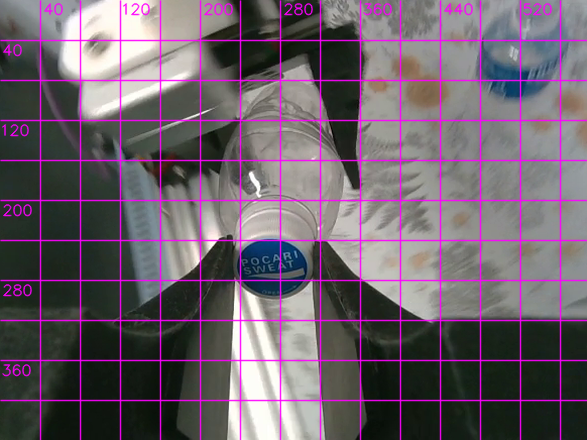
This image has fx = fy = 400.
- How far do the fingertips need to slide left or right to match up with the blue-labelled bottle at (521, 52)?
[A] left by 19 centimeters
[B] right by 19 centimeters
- [B]
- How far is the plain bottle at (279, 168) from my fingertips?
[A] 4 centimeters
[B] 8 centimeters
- [A]
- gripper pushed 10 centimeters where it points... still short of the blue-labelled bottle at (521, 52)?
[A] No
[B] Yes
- [B]
